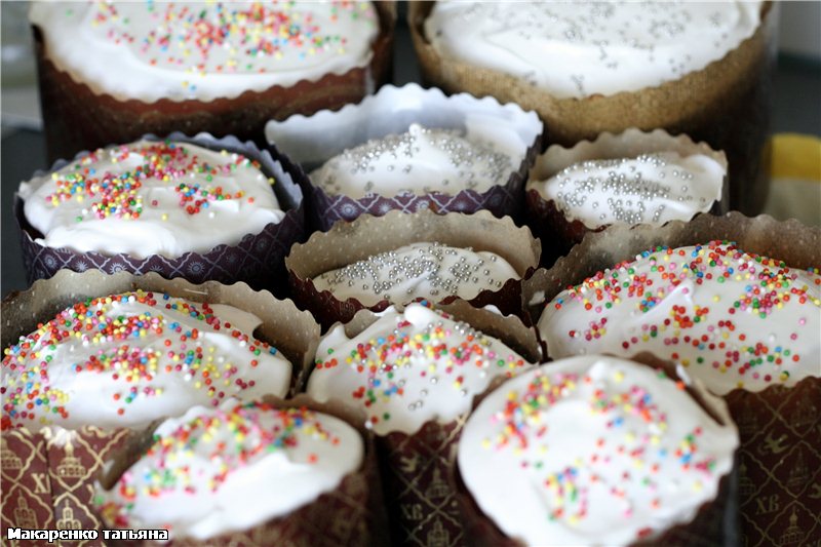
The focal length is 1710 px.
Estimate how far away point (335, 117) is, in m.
0.619
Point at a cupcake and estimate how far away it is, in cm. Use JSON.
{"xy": [241, 472], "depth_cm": 41.4}
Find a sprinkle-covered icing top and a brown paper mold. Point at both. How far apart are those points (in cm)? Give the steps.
Sprinkle-covered icing top: pixel (593, 454), depth ≈ 40.7 cm
Brown paper mold: pixel (308, 519), depth ≈ 41.3 cm
Offset across the image ≈ 7.0 cm
Depth offset = 41.3 - 40.7 = 0.6 cm
Straight-line distance = √(offset across the image² + depth offset²) = √(7.0² + 0.6²) = 7.0 cm
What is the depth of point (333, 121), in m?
0.619
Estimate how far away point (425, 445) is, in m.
0.444
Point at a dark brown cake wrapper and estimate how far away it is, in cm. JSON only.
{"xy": [195, 266], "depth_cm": 53.0}
